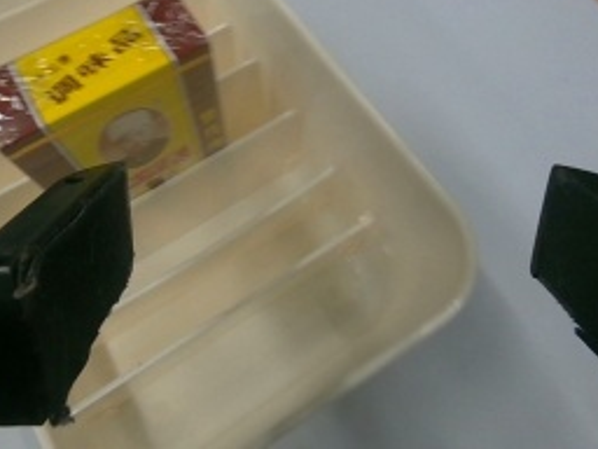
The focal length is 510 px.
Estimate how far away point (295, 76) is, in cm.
19.4
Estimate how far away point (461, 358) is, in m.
0.23
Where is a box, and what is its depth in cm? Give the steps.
Pixel: (106, 99)
Opposite edges: (11, 156), (212, 63)
Apparent span = √((212 - 11)² + (156 - 63)²) = 221 px
Real span ≈ 5.7 cm
Distance from the camera = focal length · real span / apparent span = 510 · 5.7 / 221 = 13.2 cm
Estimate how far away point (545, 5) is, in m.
0.31
